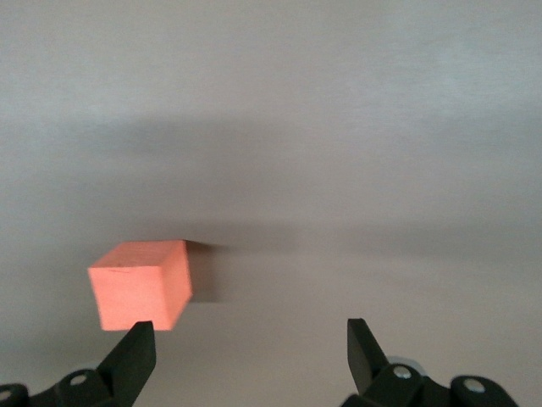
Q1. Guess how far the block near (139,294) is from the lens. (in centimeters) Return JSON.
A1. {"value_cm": 25.4}

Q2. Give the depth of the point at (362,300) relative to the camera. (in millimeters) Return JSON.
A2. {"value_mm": 315}

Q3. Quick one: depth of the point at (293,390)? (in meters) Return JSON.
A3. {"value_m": 0.350}

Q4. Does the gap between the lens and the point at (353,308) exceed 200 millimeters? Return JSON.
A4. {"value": true}

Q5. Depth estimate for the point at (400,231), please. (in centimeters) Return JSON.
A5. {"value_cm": 29.3}

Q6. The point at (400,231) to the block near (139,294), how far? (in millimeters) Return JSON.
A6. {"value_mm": 227}

